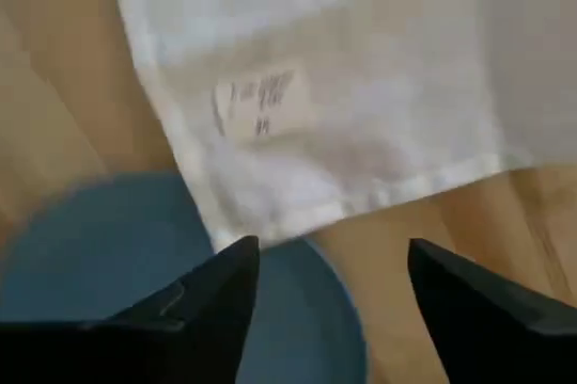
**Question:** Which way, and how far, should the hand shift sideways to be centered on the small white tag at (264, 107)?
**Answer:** I'd say 3.5 cm left.

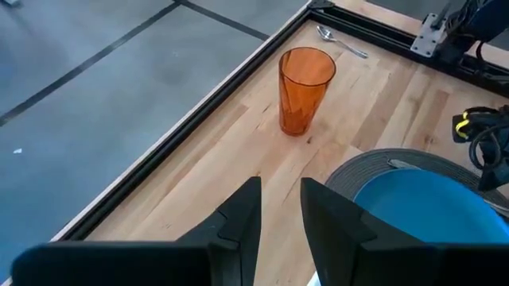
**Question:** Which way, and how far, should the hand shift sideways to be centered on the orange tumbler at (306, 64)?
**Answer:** I'd say 7.8 cm right.

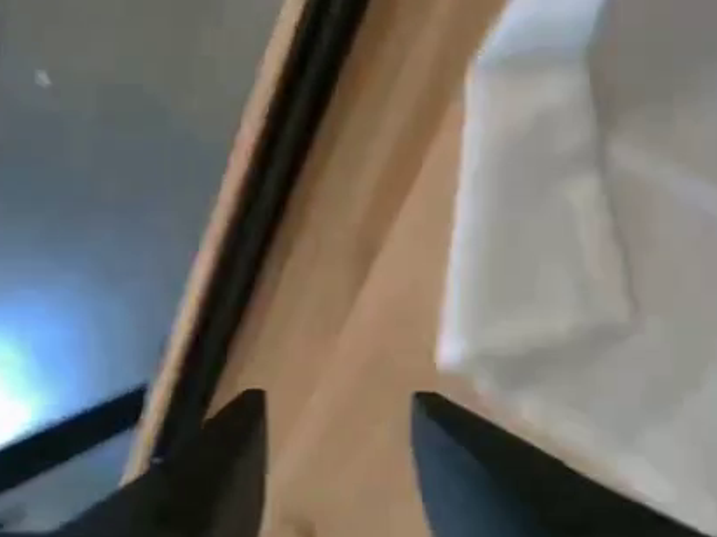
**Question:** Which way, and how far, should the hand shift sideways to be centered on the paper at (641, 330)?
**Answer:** I'd say 13.8 cm right.

